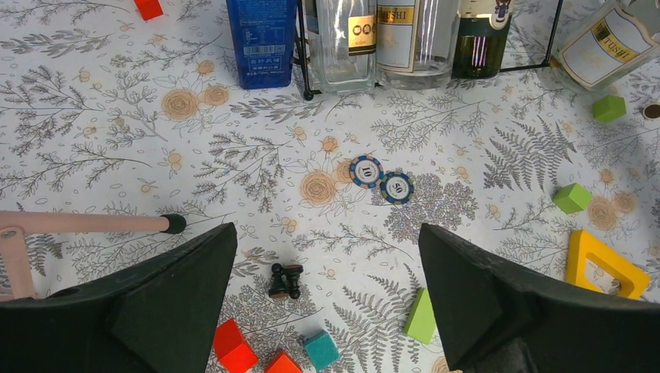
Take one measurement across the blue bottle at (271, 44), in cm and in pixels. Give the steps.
Real span ≈ 5.8 cm
Opposite edges: (233, 44), (293, 44)
Apparent span = 293 − 233 = 60 px
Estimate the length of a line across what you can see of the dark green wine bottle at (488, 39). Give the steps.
Real span ≈ 5.8 cm
Opposite edges: (457, 36), (506, 41)
Apparent span = √((506 − 457)² + (41 − 36)²) = 49 px
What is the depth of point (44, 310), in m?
0.051
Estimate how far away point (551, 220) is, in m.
0.410
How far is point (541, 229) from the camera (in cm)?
40.4
